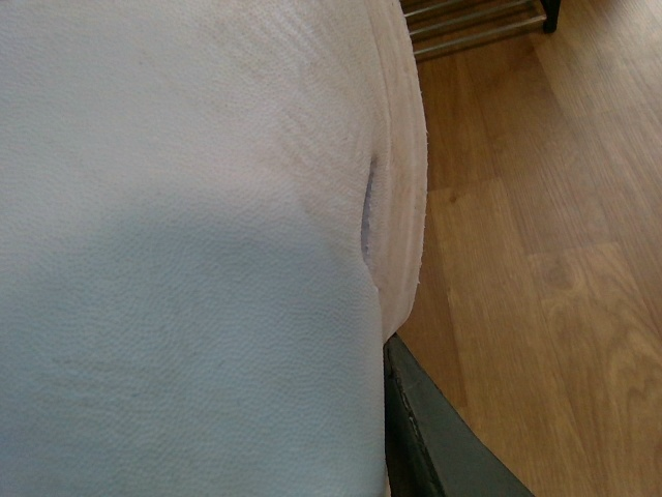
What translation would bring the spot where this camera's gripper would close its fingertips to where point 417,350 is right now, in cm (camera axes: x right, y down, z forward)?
(9.6, 9.5, 39.7)

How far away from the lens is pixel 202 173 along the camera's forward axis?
2.45 inches

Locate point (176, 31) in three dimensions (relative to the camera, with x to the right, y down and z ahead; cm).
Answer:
(-2.6, -3.7, 6.8)

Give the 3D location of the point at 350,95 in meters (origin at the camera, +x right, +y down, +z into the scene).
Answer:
(0.003, -0.028, 0.074)

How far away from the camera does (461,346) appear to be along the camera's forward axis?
483 millimetres

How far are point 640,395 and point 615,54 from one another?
0.506m

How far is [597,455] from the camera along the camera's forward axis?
396mm

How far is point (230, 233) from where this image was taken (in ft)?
0.203

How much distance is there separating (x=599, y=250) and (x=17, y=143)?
566 millimetres

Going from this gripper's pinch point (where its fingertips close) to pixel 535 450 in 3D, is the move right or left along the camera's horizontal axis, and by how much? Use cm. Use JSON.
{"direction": "right", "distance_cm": 19.8}

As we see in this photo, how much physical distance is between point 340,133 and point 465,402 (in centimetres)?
44.8

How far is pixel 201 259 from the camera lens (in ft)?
0.201

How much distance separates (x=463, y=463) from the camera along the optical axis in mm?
61

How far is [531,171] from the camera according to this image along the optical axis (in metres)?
0.567

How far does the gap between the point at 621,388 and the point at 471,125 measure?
0.407 metres

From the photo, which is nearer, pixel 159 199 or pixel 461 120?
pixel 159 199

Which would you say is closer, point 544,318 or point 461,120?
point 544,318

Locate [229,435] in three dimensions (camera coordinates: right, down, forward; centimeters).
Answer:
(-1.4, 2.6, 5.8)

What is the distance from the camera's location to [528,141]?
1.940 feet

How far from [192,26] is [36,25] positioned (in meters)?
0.026

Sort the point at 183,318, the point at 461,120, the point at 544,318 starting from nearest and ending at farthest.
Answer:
the point at 183,318, the point at 544,318, the point at 461,120

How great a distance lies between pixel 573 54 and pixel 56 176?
782 millimetres

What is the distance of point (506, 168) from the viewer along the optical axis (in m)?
0.581

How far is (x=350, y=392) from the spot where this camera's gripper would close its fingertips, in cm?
3.5

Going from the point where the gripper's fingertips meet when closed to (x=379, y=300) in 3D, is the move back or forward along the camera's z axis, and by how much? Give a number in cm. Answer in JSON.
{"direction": "back", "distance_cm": 2.3}

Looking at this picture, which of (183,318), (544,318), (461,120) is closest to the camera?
(183,318)

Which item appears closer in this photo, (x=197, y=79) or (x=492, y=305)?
(x=197, y=79)
